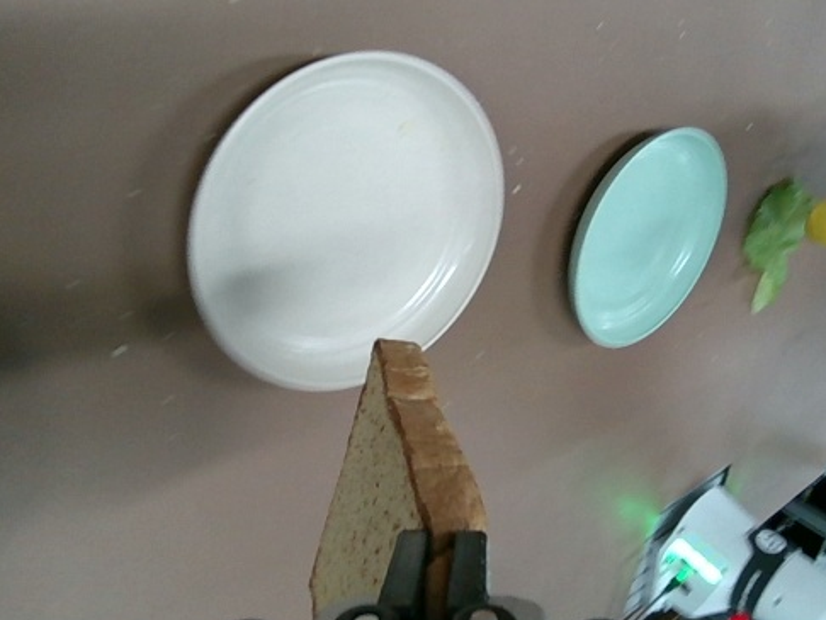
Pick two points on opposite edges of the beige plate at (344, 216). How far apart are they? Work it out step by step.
Real size ~ 20.0 cm
Opposite edges: (196, 301), (495, 134)
Size in the image = sqrt((495 - 196)**2 + (301 - 134)**2) = 342 px
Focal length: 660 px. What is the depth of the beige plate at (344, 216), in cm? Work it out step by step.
Distance = focal length * real size / size in the image = 660 * 20.0 / 342 = 38.6 cm
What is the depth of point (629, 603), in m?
1.025
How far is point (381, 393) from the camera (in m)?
0.205
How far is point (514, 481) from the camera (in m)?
0.648
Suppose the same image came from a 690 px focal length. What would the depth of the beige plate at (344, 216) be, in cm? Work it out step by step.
Distance = focal length * real size / size in the image = 690 * 20.0 / 342 = 40.4 cm
